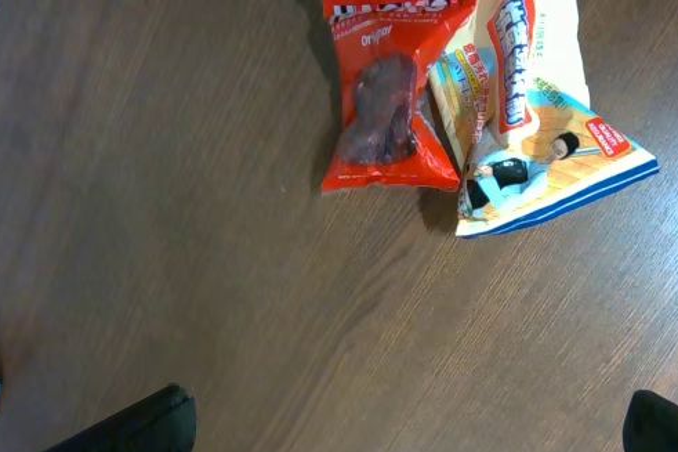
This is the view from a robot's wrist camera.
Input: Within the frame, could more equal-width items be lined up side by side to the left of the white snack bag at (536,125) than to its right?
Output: yes
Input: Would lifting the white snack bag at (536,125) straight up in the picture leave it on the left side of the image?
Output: no
